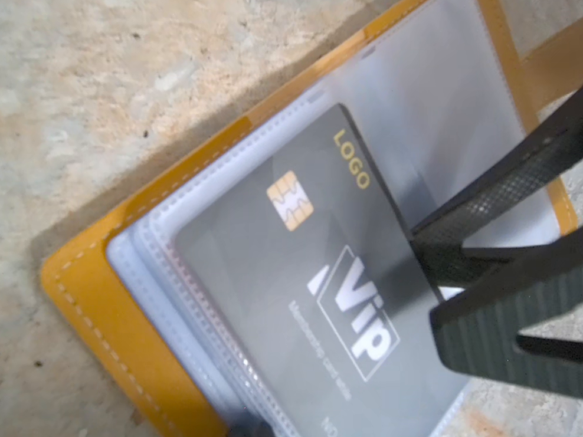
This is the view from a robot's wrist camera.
Could you tell me how far apart the dark grey card at pixel (284, 332) and pixel (91, 125) really are? [centimeters] Number only.
6.2

Could you tell me how far apart pixel (102, 63) and pixel (528, 431) really are? [centimeters] Number only.
18.8

Could you tell me how far apart pixel (349, 49) and pixel (147, 233) really are? [centimeters] Number only.
7.6

